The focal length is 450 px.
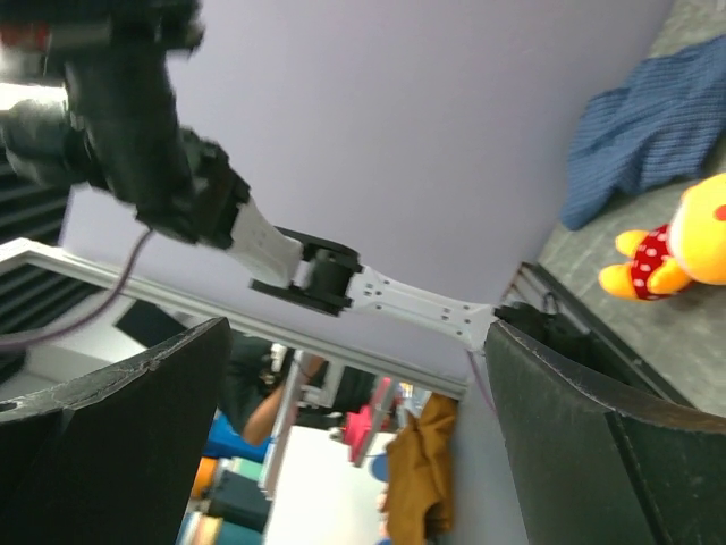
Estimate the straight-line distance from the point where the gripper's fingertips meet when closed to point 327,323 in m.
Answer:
0.78

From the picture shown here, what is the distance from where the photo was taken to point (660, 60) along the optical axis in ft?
1.94

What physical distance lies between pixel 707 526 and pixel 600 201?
26.66 inches

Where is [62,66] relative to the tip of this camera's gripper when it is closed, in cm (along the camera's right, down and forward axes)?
(-15.8, -12.7, 8.5)

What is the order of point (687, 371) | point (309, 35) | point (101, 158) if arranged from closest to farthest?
point (101, 158), point (687, 371), point (309, 35)

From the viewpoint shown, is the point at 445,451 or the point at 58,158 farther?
the point at 445,451

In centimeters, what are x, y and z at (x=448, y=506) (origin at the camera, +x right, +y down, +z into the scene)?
(14.1, 43.4, 81.4)

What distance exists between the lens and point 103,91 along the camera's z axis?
0.828 ft

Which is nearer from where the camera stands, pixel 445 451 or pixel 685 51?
pixel 685 51

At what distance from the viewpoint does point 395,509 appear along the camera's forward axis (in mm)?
943

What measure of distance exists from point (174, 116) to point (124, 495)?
26.5 centimetres

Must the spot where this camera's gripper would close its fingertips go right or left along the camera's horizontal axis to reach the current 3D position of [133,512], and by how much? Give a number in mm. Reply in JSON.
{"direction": "left", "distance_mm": 44}

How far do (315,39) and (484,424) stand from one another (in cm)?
74.4

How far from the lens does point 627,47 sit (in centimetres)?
75.5

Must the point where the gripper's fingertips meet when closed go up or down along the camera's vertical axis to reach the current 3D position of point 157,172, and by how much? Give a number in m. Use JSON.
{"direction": "up", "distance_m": 0.085}

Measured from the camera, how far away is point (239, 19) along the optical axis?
0.74m

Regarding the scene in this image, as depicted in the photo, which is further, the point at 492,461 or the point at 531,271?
the point at 531,271

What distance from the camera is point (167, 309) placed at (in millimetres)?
1009

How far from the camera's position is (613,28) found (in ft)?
2.44

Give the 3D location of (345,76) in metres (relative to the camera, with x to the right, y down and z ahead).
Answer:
(-0.045, -0.334, 0.768)

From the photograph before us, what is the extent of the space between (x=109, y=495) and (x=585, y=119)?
0.77 meters

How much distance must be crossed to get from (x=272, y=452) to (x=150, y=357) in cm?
96.2

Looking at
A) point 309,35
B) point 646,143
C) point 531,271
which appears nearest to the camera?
point 646,143

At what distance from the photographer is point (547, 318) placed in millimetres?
713

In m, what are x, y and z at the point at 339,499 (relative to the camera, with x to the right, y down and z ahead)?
(-0.199, 1.425, 2.768)

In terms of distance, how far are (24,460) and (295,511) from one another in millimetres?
2966

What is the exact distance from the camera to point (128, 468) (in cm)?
8.9
